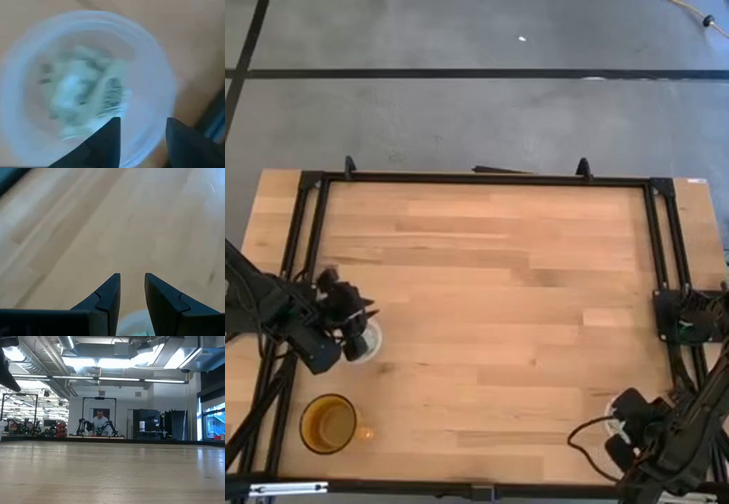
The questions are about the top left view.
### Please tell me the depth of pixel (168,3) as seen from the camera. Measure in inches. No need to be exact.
Roughly 7 inches.

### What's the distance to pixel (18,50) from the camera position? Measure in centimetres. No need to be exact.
Estimated at 15 centimetres.

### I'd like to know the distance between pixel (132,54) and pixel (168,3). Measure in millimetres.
I'd say 55 millimetres.

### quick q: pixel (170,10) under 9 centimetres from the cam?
Nope.

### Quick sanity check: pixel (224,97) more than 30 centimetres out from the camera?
Nope.

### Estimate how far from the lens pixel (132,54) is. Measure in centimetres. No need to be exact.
17 centimetres, roughly.

